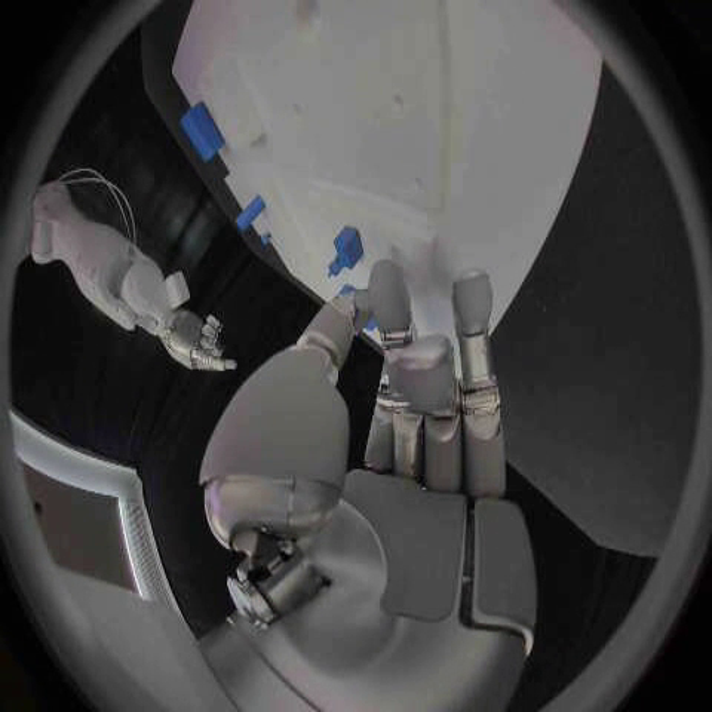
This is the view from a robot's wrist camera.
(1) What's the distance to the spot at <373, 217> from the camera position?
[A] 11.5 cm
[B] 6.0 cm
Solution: A
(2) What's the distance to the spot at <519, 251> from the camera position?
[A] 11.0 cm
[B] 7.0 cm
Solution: B
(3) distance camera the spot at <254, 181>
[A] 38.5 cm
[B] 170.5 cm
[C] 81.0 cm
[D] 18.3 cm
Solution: D
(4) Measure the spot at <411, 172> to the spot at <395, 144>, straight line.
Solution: 1.3 cm
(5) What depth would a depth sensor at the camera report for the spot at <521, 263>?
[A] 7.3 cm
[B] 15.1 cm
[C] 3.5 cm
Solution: A
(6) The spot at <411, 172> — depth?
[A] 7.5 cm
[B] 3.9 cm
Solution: A
